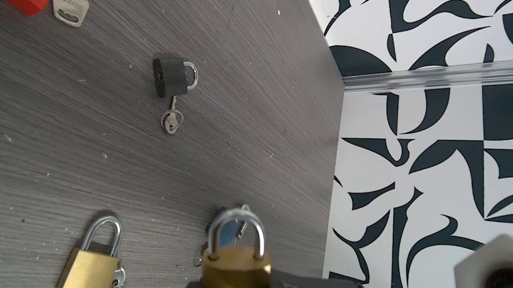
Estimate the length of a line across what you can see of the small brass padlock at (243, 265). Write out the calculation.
Real size ≈ 2.1 cm
Edges: (202, 267), (270, 265)
Size in pixels = sqrt((270 - 202)^2 + (267 - 265)^2) = 68 px
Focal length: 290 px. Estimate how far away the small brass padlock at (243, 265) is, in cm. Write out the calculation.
Distance from the camera = focal length * real size / size in pixels = 290 * 2.1 / 68 = 9.0 cm
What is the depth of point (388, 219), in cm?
67.3
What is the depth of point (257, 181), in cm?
40.9
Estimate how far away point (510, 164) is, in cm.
59.4
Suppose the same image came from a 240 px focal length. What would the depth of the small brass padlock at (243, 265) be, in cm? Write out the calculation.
Distance from the camera = focal length * real size / size in pixels = 240 * 2.1 / 68 = 7.4 cm
